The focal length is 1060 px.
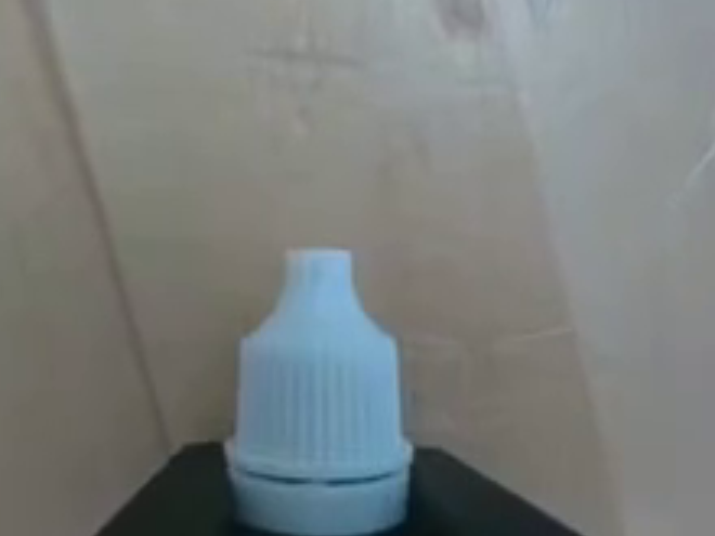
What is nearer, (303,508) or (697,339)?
(303,508)

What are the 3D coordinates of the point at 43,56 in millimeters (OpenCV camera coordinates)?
(-32, -21, 103)

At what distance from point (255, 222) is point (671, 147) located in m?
0.043

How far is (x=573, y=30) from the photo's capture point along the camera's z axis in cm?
11.2

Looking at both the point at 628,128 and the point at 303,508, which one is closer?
the point at 303,508

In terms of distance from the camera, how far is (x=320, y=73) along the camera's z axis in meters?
0.108

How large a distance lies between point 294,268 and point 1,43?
37mm

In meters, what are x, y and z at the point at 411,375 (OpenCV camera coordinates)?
(0.005, 0.011, 0.111)

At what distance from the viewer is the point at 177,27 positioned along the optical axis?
4.15 inches

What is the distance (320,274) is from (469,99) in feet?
0.079

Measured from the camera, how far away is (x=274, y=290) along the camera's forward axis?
109 mm

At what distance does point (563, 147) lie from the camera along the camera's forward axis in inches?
4.43

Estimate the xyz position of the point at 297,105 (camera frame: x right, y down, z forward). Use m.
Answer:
(-0.006, -0.016, 0.108)

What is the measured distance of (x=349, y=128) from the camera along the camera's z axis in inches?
4.28

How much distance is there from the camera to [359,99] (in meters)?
0.109

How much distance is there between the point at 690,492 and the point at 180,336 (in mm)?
57

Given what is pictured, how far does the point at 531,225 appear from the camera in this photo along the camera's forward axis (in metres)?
0.112

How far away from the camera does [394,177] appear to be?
0.110m

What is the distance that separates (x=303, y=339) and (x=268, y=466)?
0.013 meters

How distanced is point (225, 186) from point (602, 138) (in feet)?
0.128
